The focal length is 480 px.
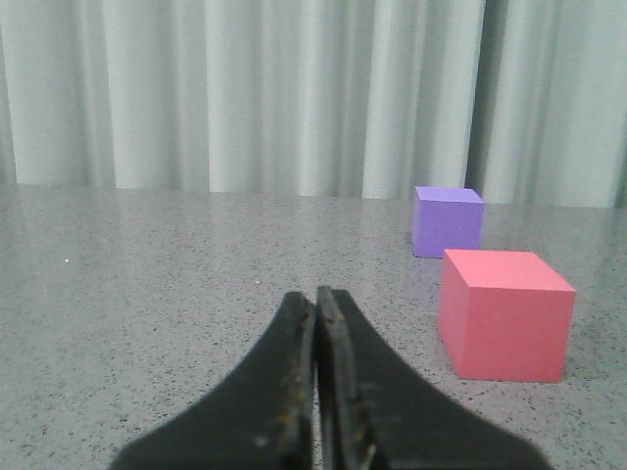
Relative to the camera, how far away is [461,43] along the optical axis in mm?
651

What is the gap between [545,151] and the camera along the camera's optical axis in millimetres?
712

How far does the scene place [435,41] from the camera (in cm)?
67.1

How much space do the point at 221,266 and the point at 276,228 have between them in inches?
5.05

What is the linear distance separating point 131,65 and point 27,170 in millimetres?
232

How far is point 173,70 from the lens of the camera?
2.343 feet

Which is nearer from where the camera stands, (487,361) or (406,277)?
(487,361)

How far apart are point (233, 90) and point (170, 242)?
0.280 m

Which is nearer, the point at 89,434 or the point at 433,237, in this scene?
the point at 89,434

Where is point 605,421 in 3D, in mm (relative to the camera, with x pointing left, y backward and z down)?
(-154, -255, 110)

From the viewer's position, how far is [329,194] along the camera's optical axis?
0.733m

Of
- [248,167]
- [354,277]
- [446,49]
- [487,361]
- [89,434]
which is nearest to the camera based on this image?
[89,434]

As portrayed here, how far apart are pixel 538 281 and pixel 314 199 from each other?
0.444 meters

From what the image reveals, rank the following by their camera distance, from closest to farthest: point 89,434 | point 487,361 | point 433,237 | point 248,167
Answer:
point 89,434, point 487,361, point 433,237, point 248,167

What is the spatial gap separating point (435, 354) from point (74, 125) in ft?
2.149

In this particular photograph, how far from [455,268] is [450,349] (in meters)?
0.054

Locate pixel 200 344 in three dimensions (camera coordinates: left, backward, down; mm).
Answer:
(76, -319, 87)

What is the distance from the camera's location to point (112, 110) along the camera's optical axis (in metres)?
0.693

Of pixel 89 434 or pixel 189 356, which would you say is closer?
pixel 89 434

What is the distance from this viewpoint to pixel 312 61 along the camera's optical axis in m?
0.665

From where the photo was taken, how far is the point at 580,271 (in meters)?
0.455

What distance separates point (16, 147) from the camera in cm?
71.7

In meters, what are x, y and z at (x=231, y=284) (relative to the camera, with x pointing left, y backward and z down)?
(0.070, -0.410, 0.061)
